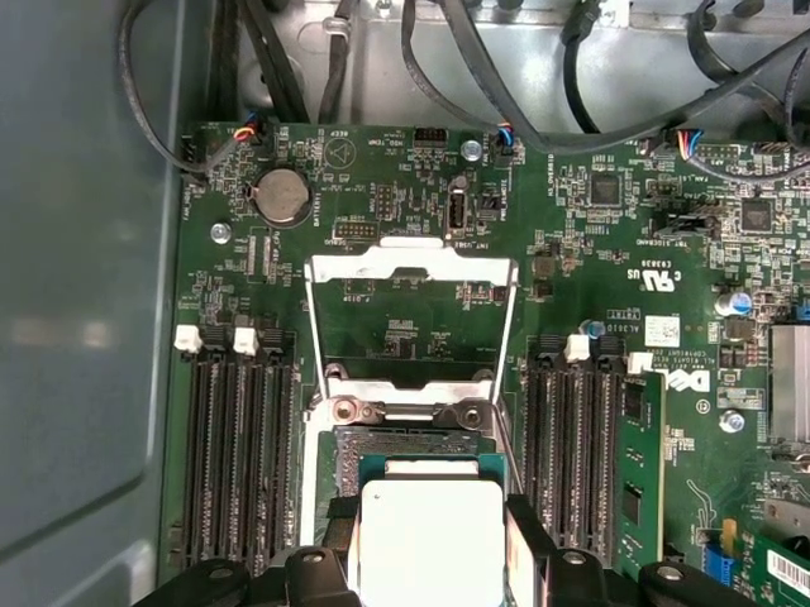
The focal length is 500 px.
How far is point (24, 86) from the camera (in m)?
0.117
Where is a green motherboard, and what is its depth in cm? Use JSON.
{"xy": [634, 249], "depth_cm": 19.0}
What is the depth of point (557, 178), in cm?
19.1
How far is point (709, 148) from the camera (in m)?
0.192
